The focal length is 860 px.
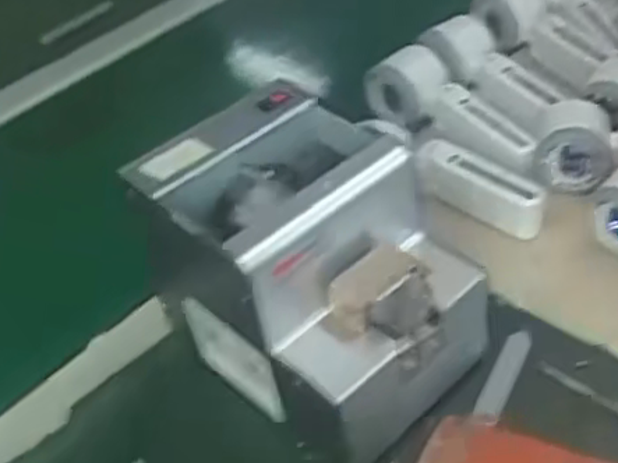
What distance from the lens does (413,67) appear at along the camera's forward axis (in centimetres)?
72.5

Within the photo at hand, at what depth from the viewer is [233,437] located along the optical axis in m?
0.541

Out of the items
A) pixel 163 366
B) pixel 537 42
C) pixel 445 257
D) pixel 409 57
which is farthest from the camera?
pixel 537 42

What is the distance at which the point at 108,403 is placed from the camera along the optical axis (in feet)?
1.875

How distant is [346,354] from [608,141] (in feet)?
0.962

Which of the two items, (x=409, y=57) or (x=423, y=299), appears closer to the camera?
(x=423, y=299)

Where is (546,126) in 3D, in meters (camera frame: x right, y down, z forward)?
(0.190, -0.085, 0.670)

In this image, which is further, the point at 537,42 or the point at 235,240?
the point at 537,42

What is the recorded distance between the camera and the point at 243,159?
0.531 metres

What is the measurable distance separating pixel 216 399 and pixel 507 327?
0.642 feet

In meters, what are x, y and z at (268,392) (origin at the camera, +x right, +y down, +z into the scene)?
(-0.023, 0.097, 0.530)

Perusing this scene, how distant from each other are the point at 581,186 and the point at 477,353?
0.635 feet

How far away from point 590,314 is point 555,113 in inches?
7.14

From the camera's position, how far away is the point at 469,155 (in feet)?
2.121

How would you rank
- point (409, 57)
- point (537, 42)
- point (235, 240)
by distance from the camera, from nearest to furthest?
point (235, 240) < point (409, 57) < point (537, 42)

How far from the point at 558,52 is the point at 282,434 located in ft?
1.535

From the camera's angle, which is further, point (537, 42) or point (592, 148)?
point (537, 42)

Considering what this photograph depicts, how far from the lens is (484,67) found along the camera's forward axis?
73.5 centimetres

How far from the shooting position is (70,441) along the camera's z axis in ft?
1.817

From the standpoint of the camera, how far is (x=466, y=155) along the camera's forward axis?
647 millimetres

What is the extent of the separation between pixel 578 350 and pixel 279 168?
0.756 ft

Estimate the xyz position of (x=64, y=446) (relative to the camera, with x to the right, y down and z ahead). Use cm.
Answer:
(-14.5, 13.0, 55.1)

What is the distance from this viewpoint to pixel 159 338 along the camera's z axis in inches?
24.45
